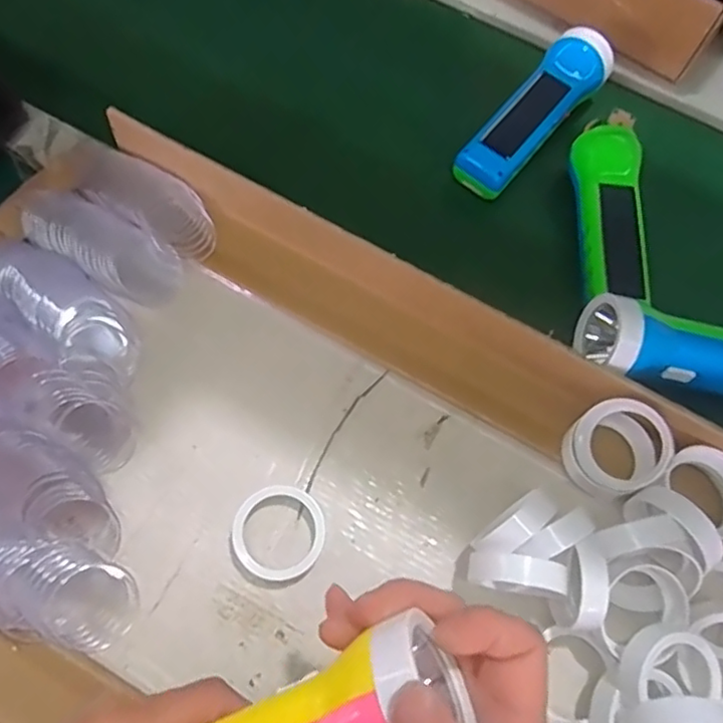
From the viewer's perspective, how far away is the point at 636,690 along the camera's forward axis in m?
0.308

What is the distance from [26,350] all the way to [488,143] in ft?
1.156

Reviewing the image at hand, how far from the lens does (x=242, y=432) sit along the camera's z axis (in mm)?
395

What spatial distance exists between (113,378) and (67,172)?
0.156m

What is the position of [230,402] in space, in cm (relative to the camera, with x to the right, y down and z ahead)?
(-8.5, 2.7, 40.3)

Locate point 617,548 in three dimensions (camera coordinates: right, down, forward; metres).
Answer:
(0.137, 0.100, 0.331)

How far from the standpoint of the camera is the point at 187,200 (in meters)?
0.429

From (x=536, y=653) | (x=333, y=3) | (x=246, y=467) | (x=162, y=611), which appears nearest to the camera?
(x=536, y=653)

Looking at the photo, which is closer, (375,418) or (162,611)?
(162,611)

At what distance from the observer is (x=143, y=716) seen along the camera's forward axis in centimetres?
23.8

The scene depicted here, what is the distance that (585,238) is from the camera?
0.453 m

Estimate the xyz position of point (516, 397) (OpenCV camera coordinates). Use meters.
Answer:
(0.101, 0.023, 0.400)

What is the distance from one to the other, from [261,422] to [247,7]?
1.677 feet

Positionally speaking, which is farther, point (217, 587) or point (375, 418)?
point (375, 418)

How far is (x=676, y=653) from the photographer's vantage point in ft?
1.118

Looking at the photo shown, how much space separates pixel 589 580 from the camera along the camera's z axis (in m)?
0.324

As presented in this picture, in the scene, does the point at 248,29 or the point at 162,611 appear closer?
the point at 162,611

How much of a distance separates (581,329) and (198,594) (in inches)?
11.43

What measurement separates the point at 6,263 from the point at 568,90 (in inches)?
16.67

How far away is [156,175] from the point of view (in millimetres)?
430

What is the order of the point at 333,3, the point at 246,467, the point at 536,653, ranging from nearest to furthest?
the point at 536,653 < the point at 246,467 < the point at 333,3

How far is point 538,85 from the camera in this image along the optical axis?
0.487m

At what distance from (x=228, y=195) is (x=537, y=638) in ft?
1.061
